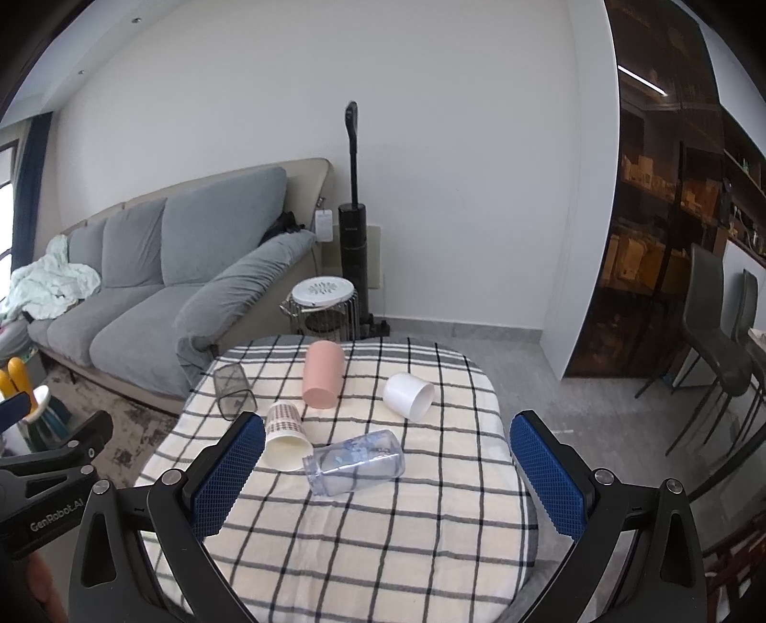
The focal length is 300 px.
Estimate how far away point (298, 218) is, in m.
1.188
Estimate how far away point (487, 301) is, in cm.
151.4
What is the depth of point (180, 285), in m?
1.215
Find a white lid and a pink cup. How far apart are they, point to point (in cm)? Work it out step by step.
White lid: pixel (323, 303), depth: about 77.7 cm
Pink cup: pixel (323, 375), depth: about 48.7 cm
Gap across the image: about 15.9 cm
Depth gap = 77.7 - 48.7 = 29.0 cm
Straight-line distance = sqrt(gap across the image^2 + depth gap^2) = sqrt(15.9^2 + 29.0^2) = 33.1 cm
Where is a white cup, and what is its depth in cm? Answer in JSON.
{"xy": [408, 396], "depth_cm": 44.9}
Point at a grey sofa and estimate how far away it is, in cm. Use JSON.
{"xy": [144, 297], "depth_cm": 114.1}
